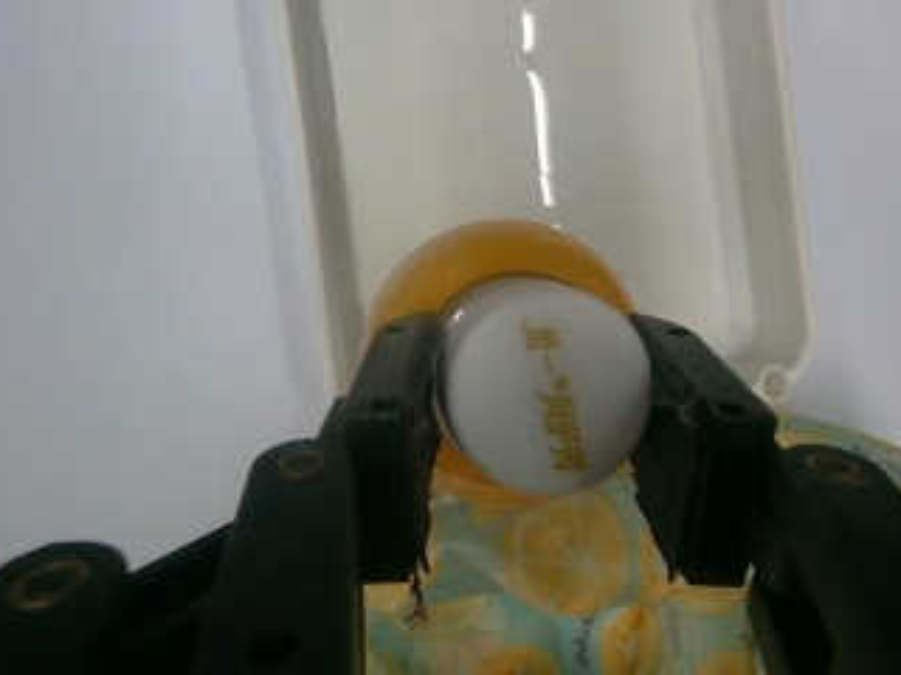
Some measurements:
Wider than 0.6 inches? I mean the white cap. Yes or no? Yes
